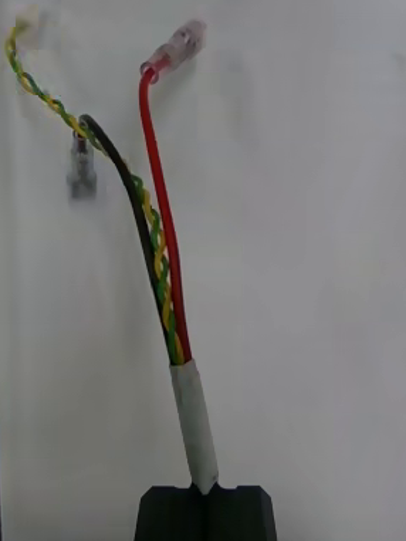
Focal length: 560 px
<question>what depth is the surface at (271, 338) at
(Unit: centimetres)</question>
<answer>Approx. 16.3 cm.</answer>
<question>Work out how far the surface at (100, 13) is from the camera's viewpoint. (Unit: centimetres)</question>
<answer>Approx. 13.9 cm.</answer>
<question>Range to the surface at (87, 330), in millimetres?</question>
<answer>Approx. 166 mm.</answer>
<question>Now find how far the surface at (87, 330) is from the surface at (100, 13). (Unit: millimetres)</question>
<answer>Approx. 88 mm.</answer>
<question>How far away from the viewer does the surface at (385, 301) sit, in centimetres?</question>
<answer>Approx. 15.7 cm.</answer>
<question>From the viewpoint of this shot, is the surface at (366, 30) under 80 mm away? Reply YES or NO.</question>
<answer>NO.</answer>
